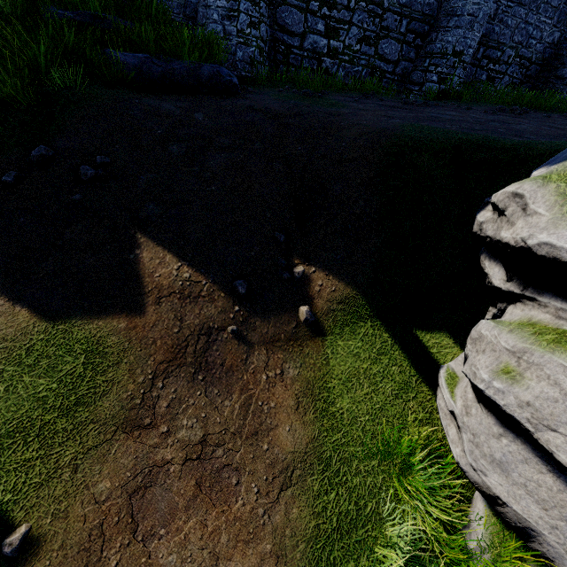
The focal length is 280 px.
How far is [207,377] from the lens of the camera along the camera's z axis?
4445mm

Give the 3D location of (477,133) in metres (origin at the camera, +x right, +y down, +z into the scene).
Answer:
(4.43, -3.44, 6.49)

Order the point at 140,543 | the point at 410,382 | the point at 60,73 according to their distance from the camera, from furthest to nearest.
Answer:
1. the point at 60,73
2. the point at 410,382
3. the point at 140,543

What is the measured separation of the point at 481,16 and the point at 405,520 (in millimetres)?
18618

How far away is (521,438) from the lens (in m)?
3.00

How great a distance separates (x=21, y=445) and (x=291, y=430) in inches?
137

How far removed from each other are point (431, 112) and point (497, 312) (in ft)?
24.5

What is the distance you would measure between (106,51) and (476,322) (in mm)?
10219

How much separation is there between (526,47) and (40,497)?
81.8 feet

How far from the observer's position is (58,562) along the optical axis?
3.01 metres

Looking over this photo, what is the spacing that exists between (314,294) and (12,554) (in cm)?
500

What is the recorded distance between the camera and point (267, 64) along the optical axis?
1248cm

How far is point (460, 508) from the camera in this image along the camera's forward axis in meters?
4.16

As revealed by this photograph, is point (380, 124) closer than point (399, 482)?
No

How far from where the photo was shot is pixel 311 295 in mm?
5547

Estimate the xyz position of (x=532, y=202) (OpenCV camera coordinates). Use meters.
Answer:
(2.63, -0.86, 2.99)

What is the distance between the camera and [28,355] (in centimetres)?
388

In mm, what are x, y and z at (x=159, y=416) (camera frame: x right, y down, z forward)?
(-1756, 1881, 4000)

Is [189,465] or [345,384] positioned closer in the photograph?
[189,465]

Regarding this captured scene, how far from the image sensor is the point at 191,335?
4.63 meters

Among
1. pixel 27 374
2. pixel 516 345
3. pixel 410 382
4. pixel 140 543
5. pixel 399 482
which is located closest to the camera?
pixel 516 345

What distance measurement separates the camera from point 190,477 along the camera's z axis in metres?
3.75

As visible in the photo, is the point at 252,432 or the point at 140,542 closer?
the point at 140,542
